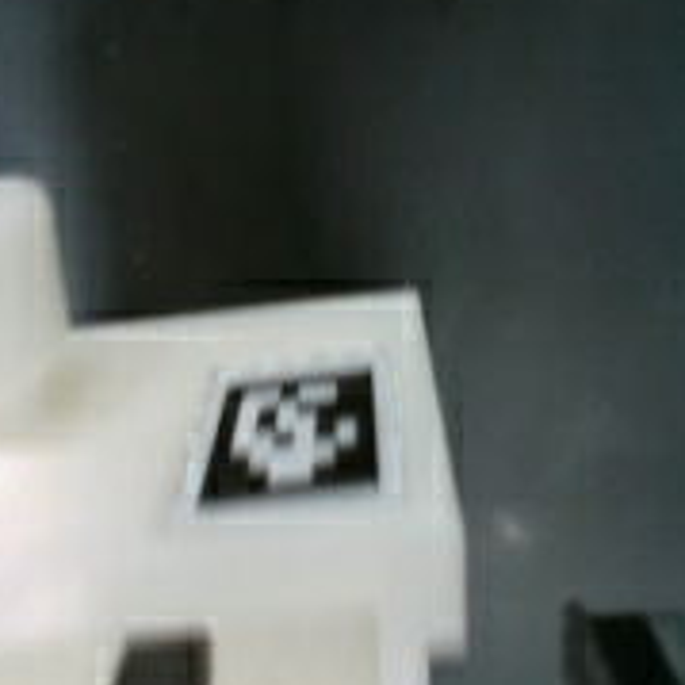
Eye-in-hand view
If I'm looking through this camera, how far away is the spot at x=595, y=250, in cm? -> About 14.6cm from the camera.
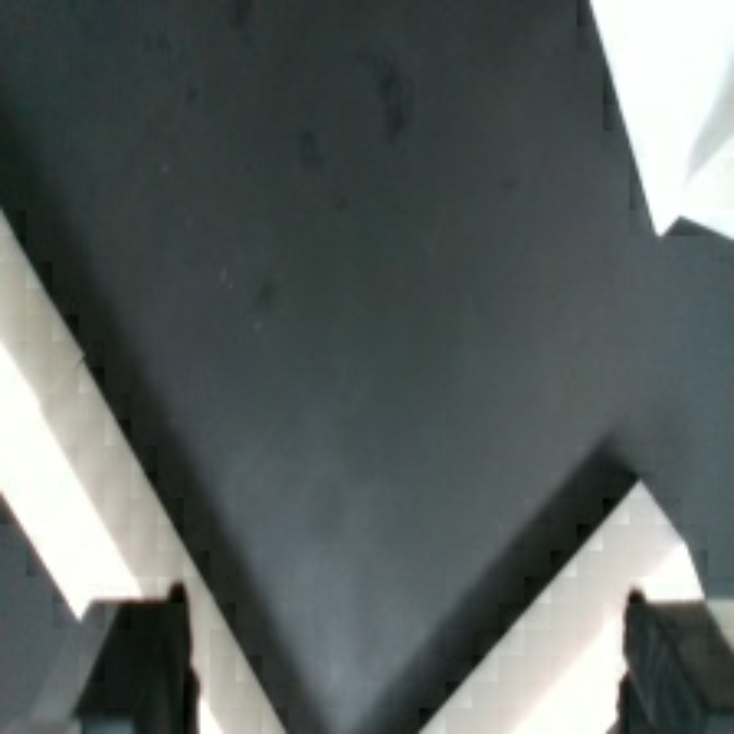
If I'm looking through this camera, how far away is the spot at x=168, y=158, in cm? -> About 17.8cm from the camera.
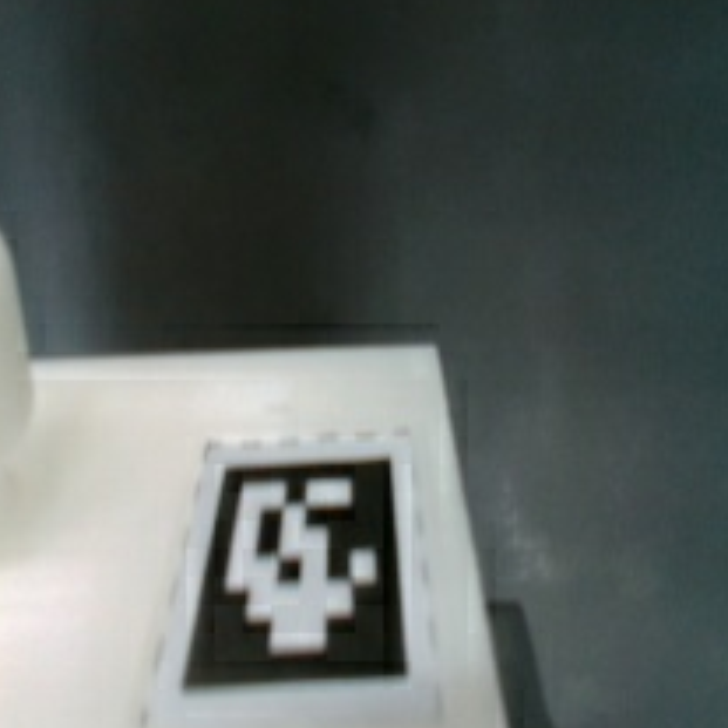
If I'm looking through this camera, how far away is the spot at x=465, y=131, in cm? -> About 13.0cm from the camera.
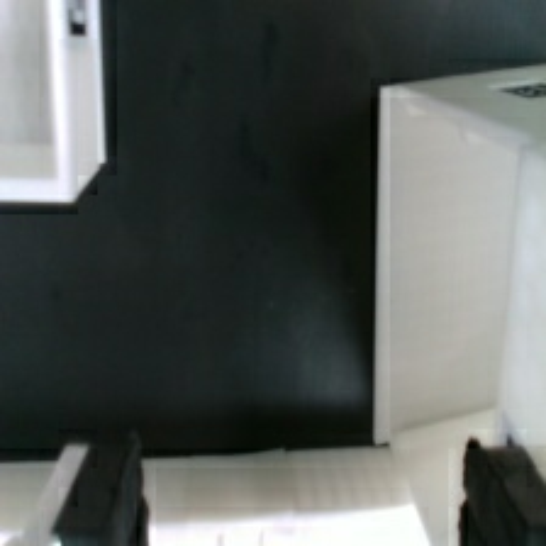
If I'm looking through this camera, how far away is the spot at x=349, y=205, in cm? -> About 19.6cm from the camera.
